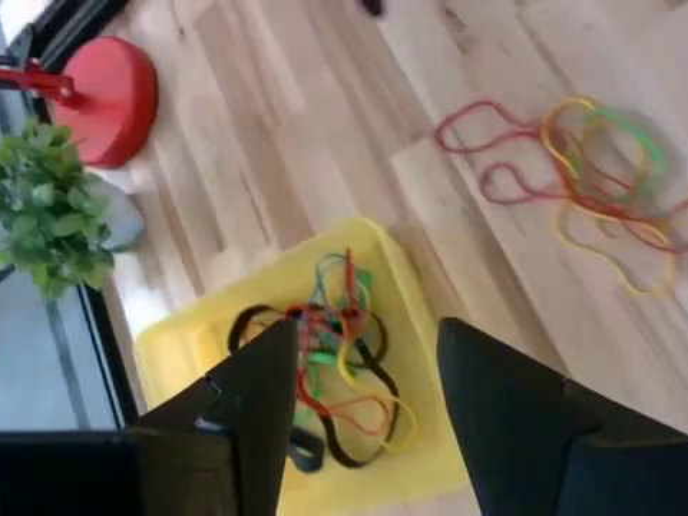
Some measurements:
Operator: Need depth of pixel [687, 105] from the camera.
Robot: Close to 0.295m.
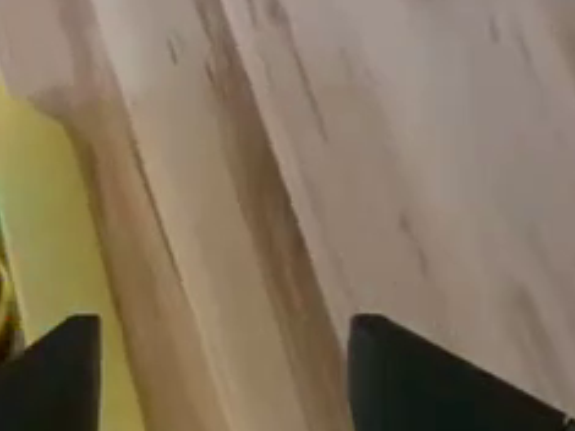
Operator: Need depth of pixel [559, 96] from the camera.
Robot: Close to 0.237m.
